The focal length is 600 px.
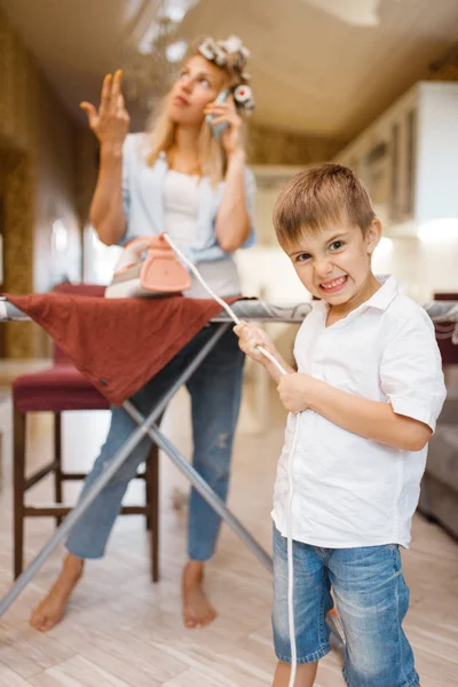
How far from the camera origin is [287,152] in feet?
22.5

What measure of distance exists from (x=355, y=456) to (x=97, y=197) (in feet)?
2.89

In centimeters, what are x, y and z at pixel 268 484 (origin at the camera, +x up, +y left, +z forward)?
(-61, -17, 258)

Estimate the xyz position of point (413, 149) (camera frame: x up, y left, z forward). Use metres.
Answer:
(1.26, -1.20, 3.89)

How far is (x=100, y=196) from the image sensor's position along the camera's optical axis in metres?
1.39

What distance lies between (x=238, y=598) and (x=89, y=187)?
7.38 m

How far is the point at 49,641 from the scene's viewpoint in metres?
1.36

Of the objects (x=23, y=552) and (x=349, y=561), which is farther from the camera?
(x=23, y=552)

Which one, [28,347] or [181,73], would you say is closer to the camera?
[181,73]

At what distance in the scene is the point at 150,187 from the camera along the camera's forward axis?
4.73ft

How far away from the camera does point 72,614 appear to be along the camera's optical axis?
1492 mm

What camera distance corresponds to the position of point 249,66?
4.75 m

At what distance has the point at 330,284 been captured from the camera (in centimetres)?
86

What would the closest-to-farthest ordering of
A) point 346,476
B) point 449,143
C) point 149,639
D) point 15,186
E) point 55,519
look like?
1. point 346,476
2. point 149,639
3. point 55,519
4. point 449,143
5. point 15,186

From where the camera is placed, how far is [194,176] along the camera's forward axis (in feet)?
4.86

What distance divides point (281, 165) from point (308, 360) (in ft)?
20.6

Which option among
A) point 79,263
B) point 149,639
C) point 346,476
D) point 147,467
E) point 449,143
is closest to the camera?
point 346,476

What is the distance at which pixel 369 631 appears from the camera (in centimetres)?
86

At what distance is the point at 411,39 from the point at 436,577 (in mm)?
3389

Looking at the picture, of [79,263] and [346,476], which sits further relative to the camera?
[79,263]

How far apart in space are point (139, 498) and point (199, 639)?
1.09m

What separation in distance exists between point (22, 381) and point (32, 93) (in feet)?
17.0

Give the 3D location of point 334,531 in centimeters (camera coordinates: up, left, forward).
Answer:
(-27, -15, 86)
